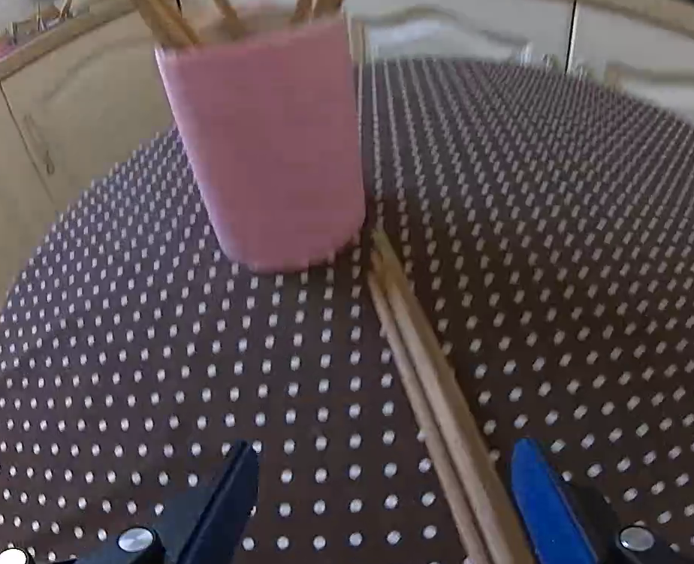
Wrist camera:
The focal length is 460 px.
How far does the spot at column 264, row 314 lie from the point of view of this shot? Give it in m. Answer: 0.208 meters
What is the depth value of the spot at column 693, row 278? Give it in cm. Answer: 19.5 centimeters
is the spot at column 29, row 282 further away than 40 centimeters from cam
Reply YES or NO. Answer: NO
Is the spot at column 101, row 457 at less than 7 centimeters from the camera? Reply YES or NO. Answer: NO
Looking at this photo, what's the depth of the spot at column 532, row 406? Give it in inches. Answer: 6.3 inches
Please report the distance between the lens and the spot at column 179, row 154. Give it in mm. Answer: 334 millimeters
